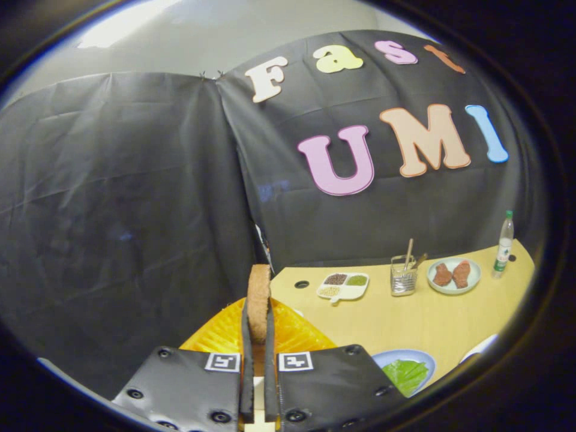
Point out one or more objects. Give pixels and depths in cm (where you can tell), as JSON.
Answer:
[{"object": "wooden table", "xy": [400, 324], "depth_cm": 36.2}, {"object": "pale blue plate", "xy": [427, 360]}, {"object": "green cap", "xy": [509, 215]}]

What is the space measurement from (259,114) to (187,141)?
453mm

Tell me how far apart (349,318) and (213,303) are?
54.0 cm

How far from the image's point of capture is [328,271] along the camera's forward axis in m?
0.753

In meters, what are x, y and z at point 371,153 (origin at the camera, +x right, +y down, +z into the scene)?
(0.367, -0.306, 0.761)

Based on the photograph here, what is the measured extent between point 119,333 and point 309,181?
106.4 centimetres

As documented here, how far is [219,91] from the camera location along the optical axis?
1.051 m

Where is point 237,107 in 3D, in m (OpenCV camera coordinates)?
(-0.281, -0.774, 1.006)

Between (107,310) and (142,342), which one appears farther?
(142,342)

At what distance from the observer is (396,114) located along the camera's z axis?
0.637 m

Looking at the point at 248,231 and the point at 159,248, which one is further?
the point at 248,231

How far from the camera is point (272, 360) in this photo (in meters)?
0.060

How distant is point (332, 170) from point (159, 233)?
779 millimetres

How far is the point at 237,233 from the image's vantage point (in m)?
0.902

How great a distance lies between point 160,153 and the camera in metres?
0.639

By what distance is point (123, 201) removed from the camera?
47.8 centimetres

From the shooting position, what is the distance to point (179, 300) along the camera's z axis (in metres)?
0.569

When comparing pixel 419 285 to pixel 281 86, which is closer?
pixel 419 285
